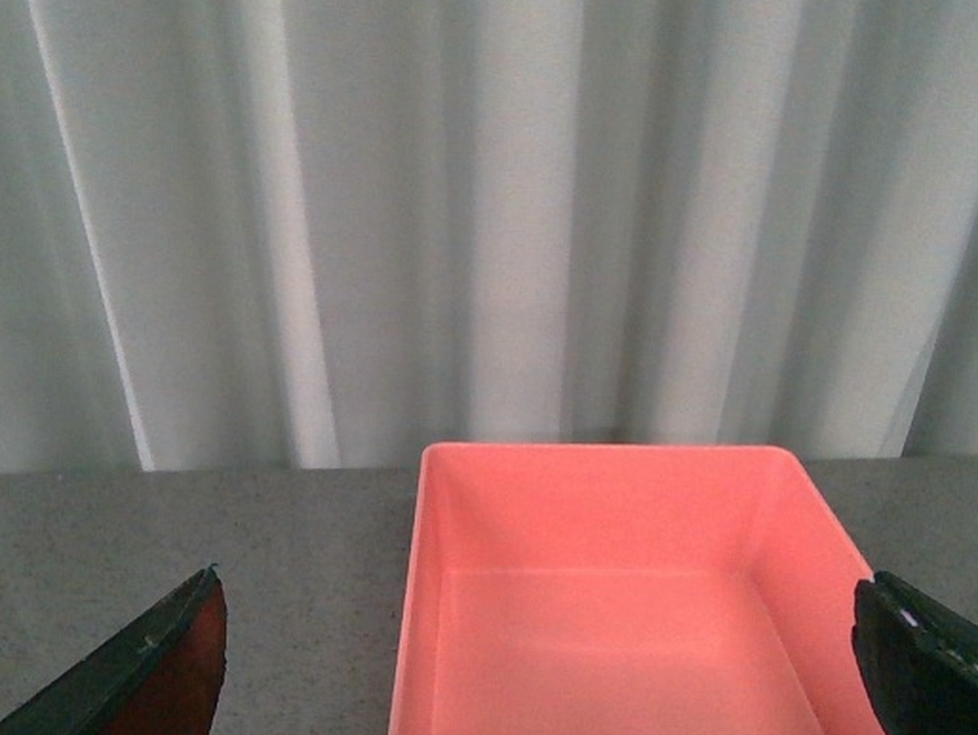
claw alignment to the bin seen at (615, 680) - Right by 8.3 centimeters, down by 29.3 centimeters
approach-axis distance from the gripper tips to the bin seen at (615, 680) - 24.1 centimeters
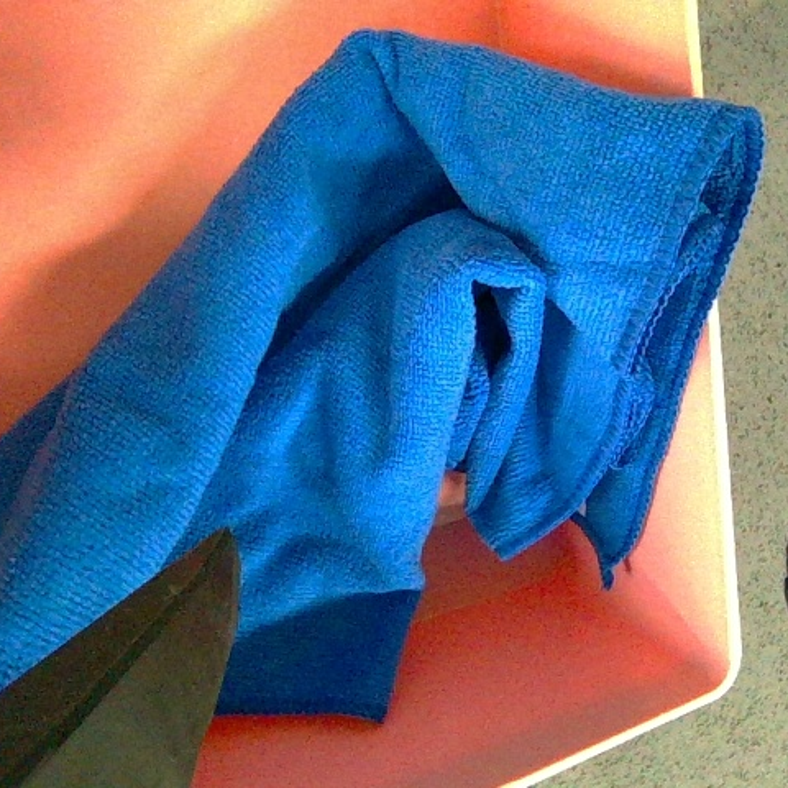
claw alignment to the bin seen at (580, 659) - Right by 3.8 centimeters, down by 12.5 centimeters
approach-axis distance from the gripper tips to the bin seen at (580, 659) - 7.9 centimeters
